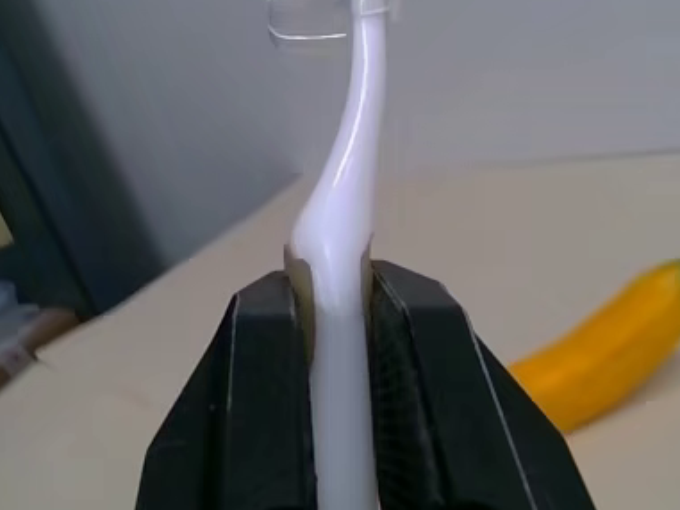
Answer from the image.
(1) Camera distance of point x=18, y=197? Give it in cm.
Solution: 92
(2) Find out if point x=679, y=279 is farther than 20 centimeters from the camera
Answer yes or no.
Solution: Yes.
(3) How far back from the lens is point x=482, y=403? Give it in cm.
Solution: 7
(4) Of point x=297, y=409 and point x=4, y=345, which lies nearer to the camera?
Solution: point x=297, y=409
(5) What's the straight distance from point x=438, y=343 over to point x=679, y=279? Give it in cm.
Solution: 29
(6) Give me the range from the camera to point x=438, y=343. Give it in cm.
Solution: 7
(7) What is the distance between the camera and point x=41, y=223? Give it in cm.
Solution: 93
